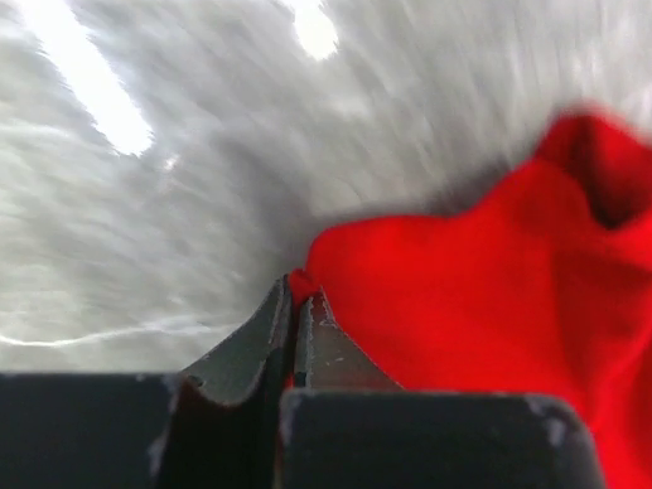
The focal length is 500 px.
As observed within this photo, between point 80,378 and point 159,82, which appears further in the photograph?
point 159,82

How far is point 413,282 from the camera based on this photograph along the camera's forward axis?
16.9 centimetres

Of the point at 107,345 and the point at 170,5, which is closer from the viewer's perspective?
the point at 170,5

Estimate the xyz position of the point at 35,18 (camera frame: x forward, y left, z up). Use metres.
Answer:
(0.125, 0.075, 0.059)

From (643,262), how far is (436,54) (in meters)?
0.10

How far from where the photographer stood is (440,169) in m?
0.16

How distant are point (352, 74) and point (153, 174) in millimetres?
66

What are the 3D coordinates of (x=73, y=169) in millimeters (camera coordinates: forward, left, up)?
(141, 73, 22)

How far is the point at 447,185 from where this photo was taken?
0.529 feet

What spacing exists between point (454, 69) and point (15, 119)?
126mm

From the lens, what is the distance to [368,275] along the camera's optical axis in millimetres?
164

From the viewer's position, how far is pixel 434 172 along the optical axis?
0.16m

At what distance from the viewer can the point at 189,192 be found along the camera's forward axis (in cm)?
14.9

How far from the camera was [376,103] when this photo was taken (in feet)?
0.48

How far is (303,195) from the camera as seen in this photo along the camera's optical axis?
0.509 feet

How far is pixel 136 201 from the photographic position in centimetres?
14.8

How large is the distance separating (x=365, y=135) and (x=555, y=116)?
0.06 metres

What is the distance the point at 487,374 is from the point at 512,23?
4.83 inches

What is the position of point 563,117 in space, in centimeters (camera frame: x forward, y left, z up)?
(15.8, -7.6, 4.1)

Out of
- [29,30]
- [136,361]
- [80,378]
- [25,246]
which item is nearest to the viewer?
[80,378]

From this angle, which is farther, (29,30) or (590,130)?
(590,130)

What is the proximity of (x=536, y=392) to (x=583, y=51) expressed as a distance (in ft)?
0.40

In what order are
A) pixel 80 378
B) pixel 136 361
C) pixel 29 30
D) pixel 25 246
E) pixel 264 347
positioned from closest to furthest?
pixel 80 378 → pixel 264 347 → pixel 29 30 → pixel 25 246 → pixel 136 361
